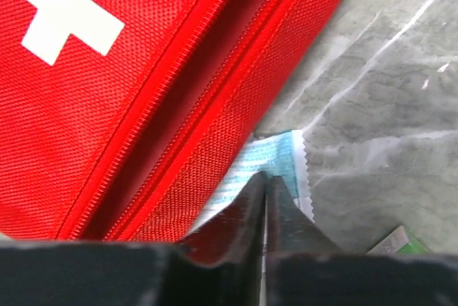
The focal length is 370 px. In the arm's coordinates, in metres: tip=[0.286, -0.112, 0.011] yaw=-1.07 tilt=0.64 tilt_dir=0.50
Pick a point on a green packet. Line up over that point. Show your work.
Green packet: pixel (401, 241)
Spot straight below the gripper: (268, 179)
Gap right in the image ≈ 0.054 m
Gap up in the image ≈ -0.020 m
Image right, in the arm's axes = (cos(yaw), sin(yaw)) = (cos(-1.07), sin(-1.07)) = (0.480, -0.877)
Image up, in the arm's axes = (-sin(yaw), cos(yaw)) = (0.877, 0.480)
Move = gap right × image right + gap up × image up = 0.054 × (0.480, -0.877) + (-0.020) × (0.877, 0.480) = (0.008, -0.057) m
New position = tip + move = (0.286, -0.112) + (0.008, -0.057) = (0.294, -0.169) m
Length of the move = √(0.008² + (-0.057)²) = 0.058 m
Lined up already (within 0.02 m)? 0.058 ≥ 0.02, so no
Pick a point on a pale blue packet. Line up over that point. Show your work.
Pale blue packet: pixel (279, 154)
Spot straight below the gripper: (268, 179)
Gap right in the image ≈ 0.004 m
Gap up in the image ≈ 0.011 m
Image right, in the arm's axes = (cos(yaw), sin(yaw)) = (cos(-1.07), sin(-1.07)) = (0.480, -0.877)
Image up, in the arm's axes = (-sin(yaw), cos(yaw)) = (0.877, 0.480)
Move = gap right × image right + gap up × image up = 0.004 × (0.480, -0.877) + 0.011 × (0.877, 0.480) = (0.012, 0.002) m
New position = tip + move = (0.286, -0.112) + (0.012, 0.002) = (0.298, -0.110) m
Length of the move = √(0.012² + 0.002²) = 0.012 m
Lined up already (within 0.02 m)? 0.012 < 0.02, so yes
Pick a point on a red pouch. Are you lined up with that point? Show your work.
Red pouch: pixel (146, 33)
Spot straight below the gripper: (268, 179)
Gap right in the image ≈ -0.035 m
Gap up in the image ≈ 0.058 m
Image right, in the arm's axes = (cos(yaw), sin(yaw)) = (cos(-1.07), sin(-1.07)) = (0.480, -0.877)
Image up, in the arm's axes = (-sin(yaw), cos(yaw)) = (0.877, 0.480)
Move = gap right × image right + gap up × image up = -0.035 × (0.480, -0.877) + 0.058 × (0.877, 0.480) = (0.034, 0.059) m
New position = tip + move = (0.286, -0.112) + (0.034, 0.059) = (0.320, -0.053) m
Length of the move = √(0.034² + 0.059²) = 0.068 m
Lined up (within 0.02 m)? 0.068 ≥ 0.02, so no
